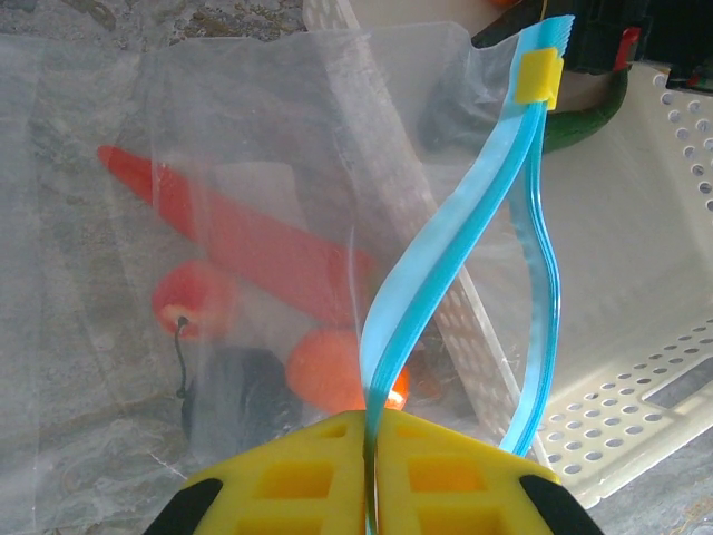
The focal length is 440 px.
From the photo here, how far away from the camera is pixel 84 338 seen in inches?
9.55

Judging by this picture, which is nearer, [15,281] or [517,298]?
[15,281]

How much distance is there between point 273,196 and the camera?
0.896 feet

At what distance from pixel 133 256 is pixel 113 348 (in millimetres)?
53

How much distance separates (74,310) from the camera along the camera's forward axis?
0.243 meters

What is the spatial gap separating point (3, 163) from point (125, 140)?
64mm

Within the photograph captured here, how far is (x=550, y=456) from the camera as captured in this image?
0.248 metres

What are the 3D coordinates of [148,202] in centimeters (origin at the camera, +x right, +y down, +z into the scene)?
(-12.6, -3.9, 25.7)

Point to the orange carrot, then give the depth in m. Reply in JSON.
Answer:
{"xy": [256, 240], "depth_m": 0.266}

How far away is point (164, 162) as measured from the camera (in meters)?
0.261

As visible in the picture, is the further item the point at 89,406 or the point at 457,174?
the point at 457,174

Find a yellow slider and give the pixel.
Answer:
(539,76)

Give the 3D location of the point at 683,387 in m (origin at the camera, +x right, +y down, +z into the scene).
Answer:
(0.206, 0.076, 0.276)

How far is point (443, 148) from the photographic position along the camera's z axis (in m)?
0.299

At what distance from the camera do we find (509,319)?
30.3cm

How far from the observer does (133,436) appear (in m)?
0.244

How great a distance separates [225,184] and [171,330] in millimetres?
93

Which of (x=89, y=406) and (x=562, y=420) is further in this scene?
(x=562, y=420)

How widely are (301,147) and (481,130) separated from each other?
125 millimetres
